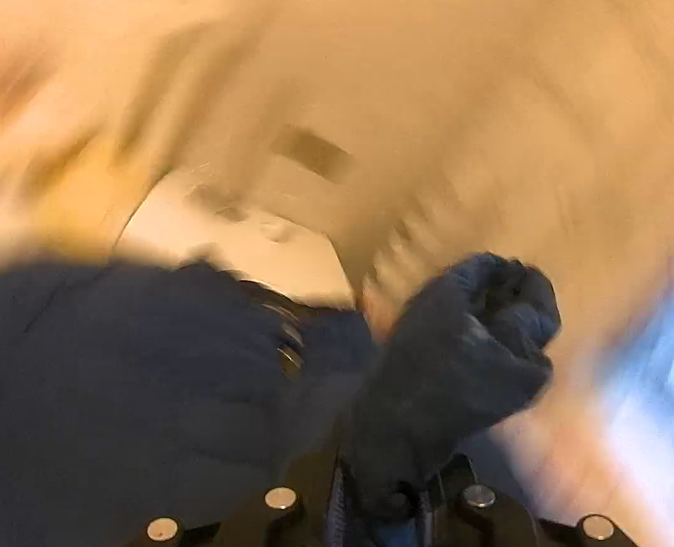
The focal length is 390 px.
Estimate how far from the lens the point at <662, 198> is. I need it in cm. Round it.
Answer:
about 46 cm
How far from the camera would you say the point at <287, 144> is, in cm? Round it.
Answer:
about 99 cm
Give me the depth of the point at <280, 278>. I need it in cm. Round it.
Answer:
about 76 cm
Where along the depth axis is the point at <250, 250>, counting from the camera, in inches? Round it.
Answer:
about 31 in
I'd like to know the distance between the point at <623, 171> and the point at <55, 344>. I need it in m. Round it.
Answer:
about 0.86 m
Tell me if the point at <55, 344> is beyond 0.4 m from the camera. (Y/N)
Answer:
N
